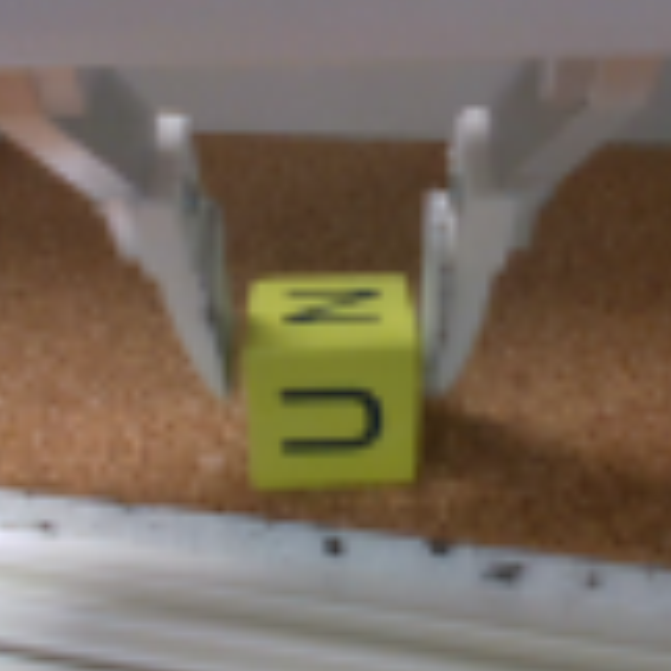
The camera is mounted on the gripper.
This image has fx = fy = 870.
the spot at pixel (584, 501) distance to camera: 18 cm
measured depth of the spot at pixel (53, 567): 18 cm
how much farther the spot at pixel (418, 236) is than the spot at pixel (327, 526): 14 cm
the spot at pixel (451, 559) observed depth: 17 cm
the spot at pixel (136, 650) observed depth: 16 cm
the spot at pixel (260, 302) depth value: 18 cm
